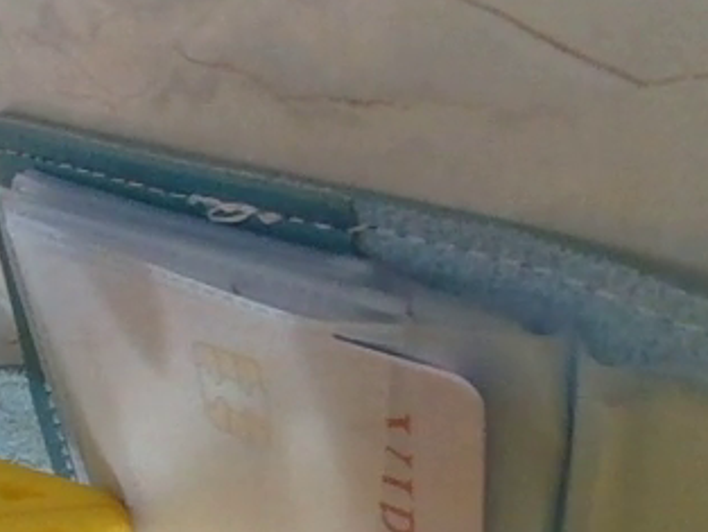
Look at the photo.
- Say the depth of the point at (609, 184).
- About 6.9 cm from the camera.
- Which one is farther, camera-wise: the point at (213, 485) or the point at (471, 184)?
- The point at (213, 485) is more distant.
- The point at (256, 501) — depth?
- 9.5 cm.
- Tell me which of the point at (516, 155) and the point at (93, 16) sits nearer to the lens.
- The point at (516, 155), I think.
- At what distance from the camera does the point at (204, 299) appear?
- I'd say 8.6 cm.
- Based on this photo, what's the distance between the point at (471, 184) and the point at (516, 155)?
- I'd say 0.5 cm.
